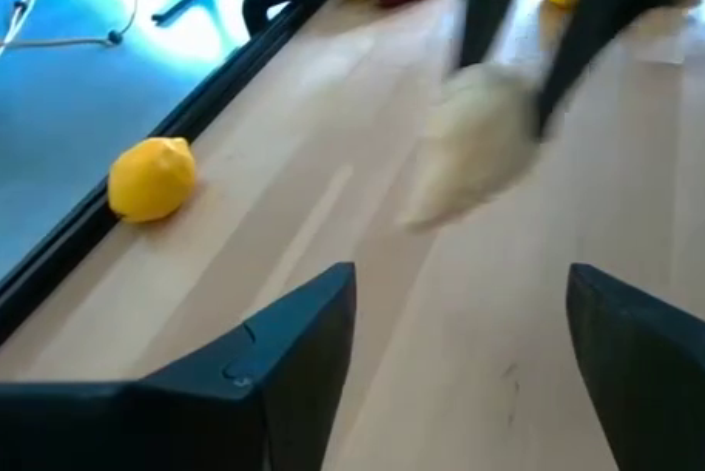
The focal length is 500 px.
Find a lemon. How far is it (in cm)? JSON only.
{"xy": [155, 170], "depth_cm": 35.1}
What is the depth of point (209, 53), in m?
2.285
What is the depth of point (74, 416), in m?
0.036
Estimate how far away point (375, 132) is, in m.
0.406
